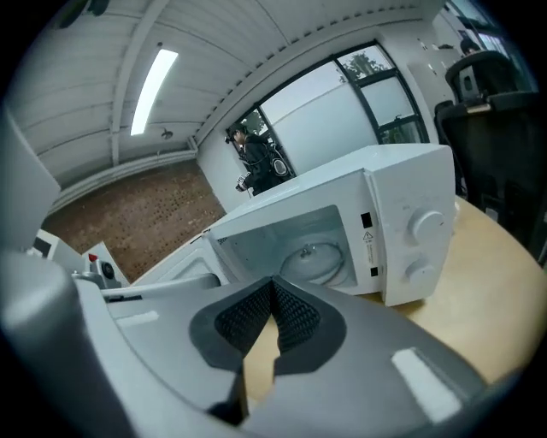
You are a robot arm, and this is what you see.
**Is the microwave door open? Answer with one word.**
Yes

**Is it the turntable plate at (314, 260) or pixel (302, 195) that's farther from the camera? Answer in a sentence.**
Comparing how far the turntable plate at (314, 260) and pixel (302, 195) are from the camera, the farther is the turntable plate at (314, 260).

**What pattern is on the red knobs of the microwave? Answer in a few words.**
The knobs are white, not red.

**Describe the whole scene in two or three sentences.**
A white microwave sits open on a light wood-coloured table, with a grey gripper with dark fingertips in front of it. Behind it are large windows, a person in dark clothing, a brown brick-like wall and a white ceiling with a bright strip light. A black chair stands on the right.

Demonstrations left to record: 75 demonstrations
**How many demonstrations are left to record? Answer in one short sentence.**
There are 75 demonstrations left to record.

